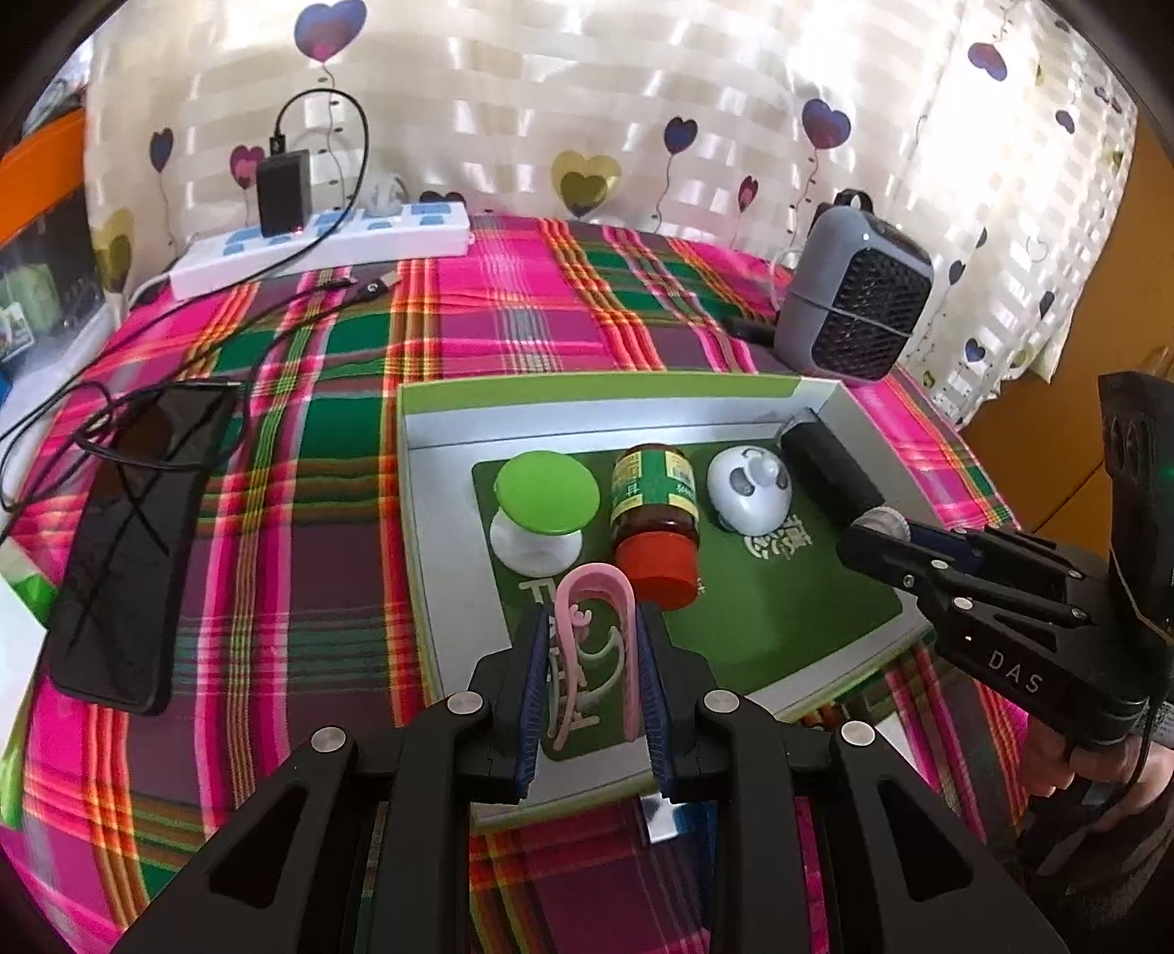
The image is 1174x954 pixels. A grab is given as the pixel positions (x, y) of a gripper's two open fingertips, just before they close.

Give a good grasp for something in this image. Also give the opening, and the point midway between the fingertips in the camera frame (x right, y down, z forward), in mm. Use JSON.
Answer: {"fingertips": [[540, 760], [565, 846]], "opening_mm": 27, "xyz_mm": [-9, 85, 105]}

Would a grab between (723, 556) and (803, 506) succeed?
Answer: No

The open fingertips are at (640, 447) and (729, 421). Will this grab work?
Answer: No

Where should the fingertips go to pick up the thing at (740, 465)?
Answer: [[666, 481], [803, 503]]

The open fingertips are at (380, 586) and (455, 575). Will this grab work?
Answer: Yes

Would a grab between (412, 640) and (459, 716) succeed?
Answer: No

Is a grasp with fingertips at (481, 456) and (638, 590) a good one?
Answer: Yes

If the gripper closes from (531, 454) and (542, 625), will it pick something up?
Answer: Yes

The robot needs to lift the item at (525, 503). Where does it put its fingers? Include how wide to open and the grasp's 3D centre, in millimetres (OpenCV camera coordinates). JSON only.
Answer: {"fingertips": [[464, 512], [614, 547]], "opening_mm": 56, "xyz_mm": [-17, 11, 160]}

